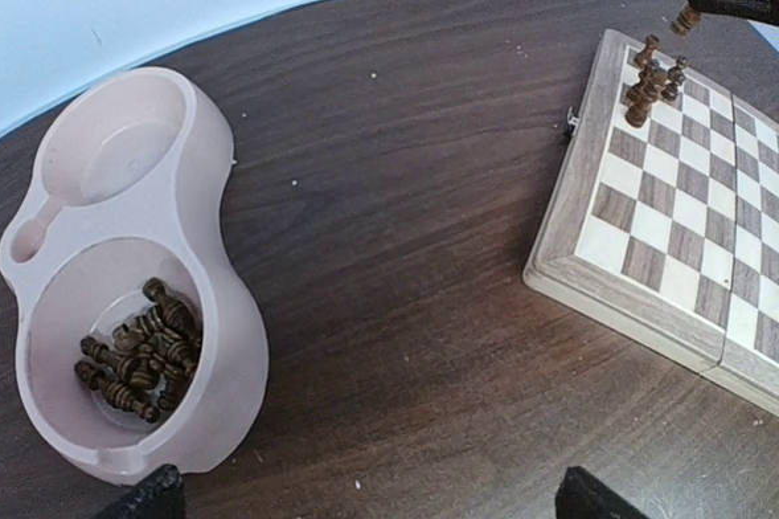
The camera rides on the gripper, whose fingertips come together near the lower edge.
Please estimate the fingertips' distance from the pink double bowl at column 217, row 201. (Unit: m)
0.248 metres
